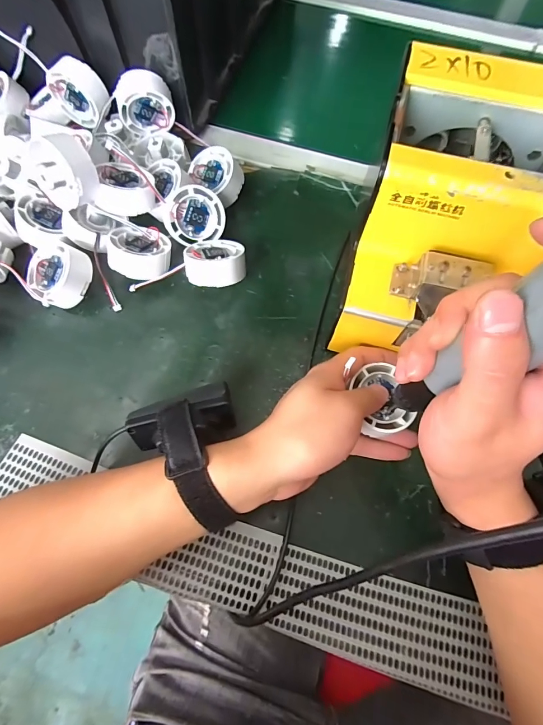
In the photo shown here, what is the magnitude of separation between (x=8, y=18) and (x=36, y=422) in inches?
15.74

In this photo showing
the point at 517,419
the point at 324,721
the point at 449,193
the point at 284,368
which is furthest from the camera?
the point at 324,721

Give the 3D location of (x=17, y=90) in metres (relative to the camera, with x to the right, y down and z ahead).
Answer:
(-0.278, -0.296, 0.392)

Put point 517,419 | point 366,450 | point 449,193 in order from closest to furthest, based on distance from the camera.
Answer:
point 517,419
point 449,193
point 366,450

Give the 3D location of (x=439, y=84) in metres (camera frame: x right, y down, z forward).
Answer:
(0.110, -0.183, 0.237)

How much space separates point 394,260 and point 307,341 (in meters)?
0.104

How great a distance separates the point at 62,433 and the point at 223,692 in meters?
0.301

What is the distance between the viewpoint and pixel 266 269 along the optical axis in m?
0.346

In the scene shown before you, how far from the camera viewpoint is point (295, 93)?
73.0cm

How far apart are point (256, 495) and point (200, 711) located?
0.969ft

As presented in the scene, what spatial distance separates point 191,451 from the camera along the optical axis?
21.2 cm

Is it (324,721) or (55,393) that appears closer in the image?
(55,393)

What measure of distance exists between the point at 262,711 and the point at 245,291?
40.6 cm

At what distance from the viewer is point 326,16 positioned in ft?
2.104

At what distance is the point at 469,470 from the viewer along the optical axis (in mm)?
171

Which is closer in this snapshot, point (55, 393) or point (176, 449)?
point (176, 449)

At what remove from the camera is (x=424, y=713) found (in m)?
0.399

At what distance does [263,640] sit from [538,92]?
0.532 metres

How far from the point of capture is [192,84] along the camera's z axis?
1.237 ft

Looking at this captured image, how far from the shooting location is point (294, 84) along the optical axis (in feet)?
2.358

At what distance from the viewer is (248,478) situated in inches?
8.23

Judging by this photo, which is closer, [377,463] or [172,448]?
[172,448]

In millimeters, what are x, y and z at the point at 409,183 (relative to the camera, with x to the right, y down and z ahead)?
(81, -105, 211)
